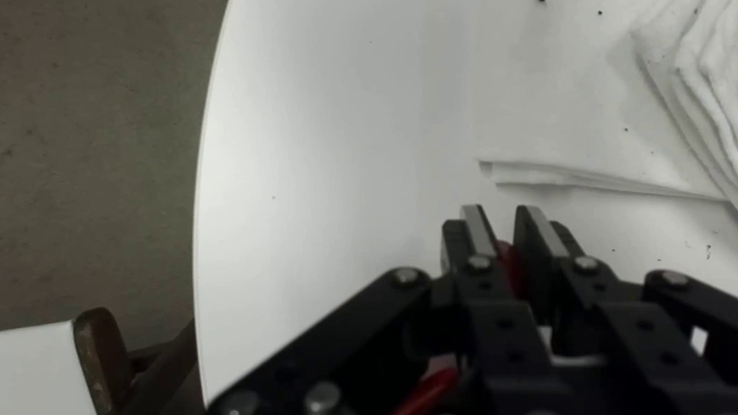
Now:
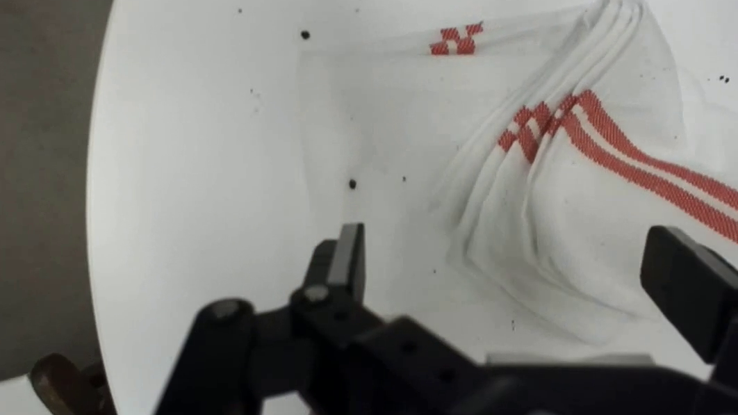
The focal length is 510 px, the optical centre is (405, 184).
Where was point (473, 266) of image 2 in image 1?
[677, 133]
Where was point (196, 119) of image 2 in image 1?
out of view
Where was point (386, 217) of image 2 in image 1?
[576, 52]
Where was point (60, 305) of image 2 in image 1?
[112, 303]
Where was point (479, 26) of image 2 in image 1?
out of view
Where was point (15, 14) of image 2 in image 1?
[157, 20]
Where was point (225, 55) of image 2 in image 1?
out of view
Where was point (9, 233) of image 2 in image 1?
[88, 219]
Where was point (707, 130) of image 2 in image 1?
out of view
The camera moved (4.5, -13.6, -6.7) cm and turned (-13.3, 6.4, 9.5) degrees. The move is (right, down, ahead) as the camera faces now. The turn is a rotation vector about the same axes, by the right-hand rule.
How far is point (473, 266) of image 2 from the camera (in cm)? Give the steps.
In image 1: (677, 133)
Lens distortion: small
Corrected for the turn = (677, 133) rotated by (13.3, -6.4, -9.5) degrees = (600, -26)
Shift in y = -26 - 266 = -292 px
Pixels from centre = -26 - 184 = -210 px
Depth = (focal length * move down - pixels from centre * move ahead) / shift = (510 * (-13.6) - (-210) * (-6.7)) / (-292) = (-6936 - 1407) / (-292) = -8343 / (-292) = 28.6 cm
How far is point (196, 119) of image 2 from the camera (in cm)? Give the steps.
In image 1: out of view, so can't triangulate
Depth by eye ~ 27.4 cm
